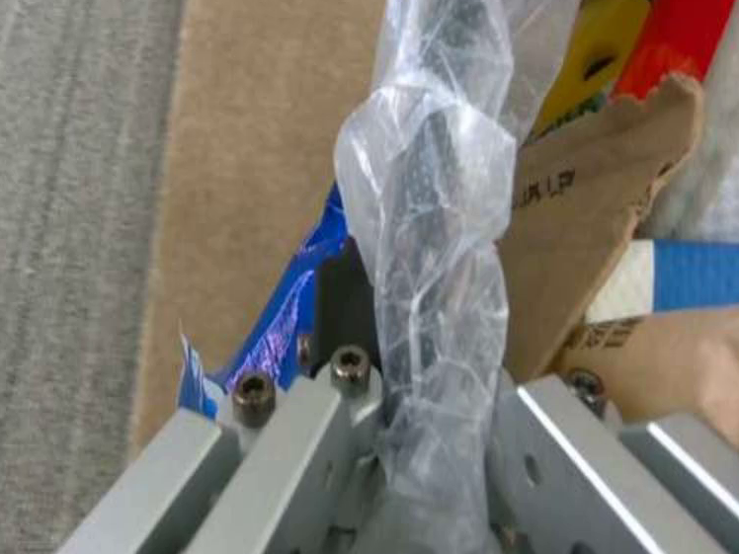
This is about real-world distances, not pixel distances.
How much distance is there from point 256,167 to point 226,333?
0.414 ft

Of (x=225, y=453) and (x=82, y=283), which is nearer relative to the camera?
(x=225, y=453)

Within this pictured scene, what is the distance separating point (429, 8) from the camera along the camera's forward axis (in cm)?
10.2

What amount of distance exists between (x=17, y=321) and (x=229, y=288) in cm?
17.5

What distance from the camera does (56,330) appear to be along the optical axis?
1.260 ft

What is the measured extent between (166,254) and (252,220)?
0.259 feet

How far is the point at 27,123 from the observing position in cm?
42.8

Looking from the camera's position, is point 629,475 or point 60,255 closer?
point 629,475

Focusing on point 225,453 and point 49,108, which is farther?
point 49,108

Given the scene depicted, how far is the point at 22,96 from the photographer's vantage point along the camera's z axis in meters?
0.434

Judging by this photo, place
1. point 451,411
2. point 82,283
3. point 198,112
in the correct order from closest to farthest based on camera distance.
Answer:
point 451,411, point 82,283, point 198,112

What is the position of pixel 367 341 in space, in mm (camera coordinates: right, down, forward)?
(-1, 11, 110)

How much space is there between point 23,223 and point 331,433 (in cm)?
44.0

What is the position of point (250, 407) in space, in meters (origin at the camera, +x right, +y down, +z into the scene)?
(-0.023, 0.019, 0.094)

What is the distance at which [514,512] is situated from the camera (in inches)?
3.89

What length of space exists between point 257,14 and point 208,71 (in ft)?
0.251

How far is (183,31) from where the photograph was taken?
484 millimetres

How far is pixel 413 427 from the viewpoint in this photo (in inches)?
4.02

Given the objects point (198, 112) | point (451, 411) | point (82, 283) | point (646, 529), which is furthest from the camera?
point (198, 112)

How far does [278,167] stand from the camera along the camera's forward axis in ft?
1.507

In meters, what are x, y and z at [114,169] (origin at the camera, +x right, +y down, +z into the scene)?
(-0.239, -0.076, 0.433)

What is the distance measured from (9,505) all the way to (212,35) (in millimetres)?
365

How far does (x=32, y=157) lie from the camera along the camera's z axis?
16.55 inches
